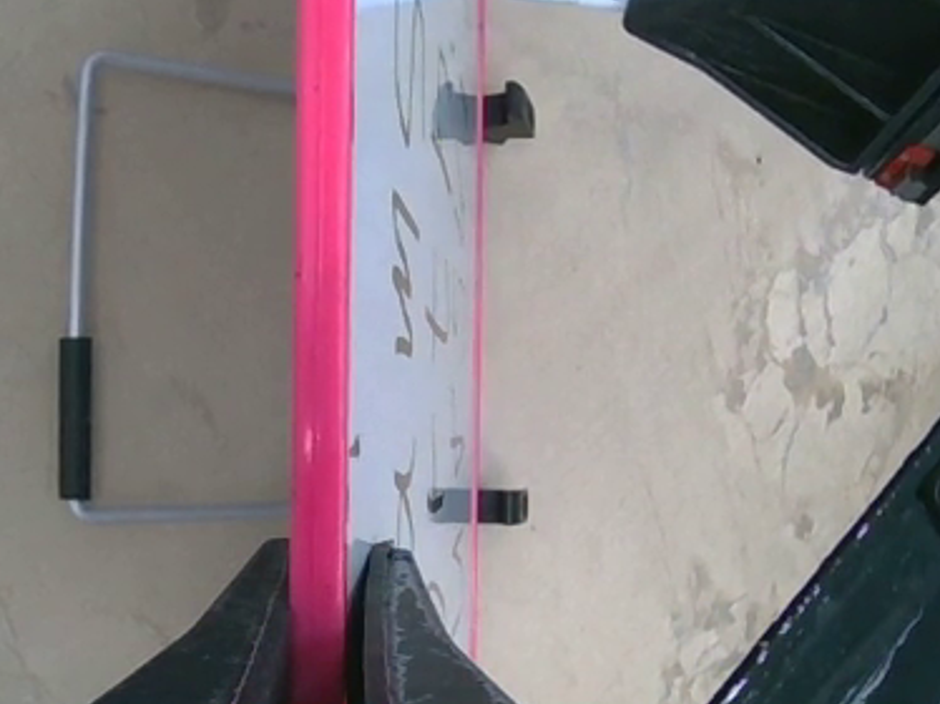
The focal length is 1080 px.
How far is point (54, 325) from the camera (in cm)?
35.1
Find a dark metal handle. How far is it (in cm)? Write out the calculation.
Position in the image: (76, 348)
Edge pixels: (75, 338), (75, 499)
Span in the image = 499 − 338 = 161 px
Physical span ≈ 5.3 cm
Distance = focal length × physical span / span in the image = 1080 × 5.3 / 161 = 35.6 cm
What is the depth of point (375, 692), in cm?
9.5
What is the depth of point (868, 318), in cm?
55.3
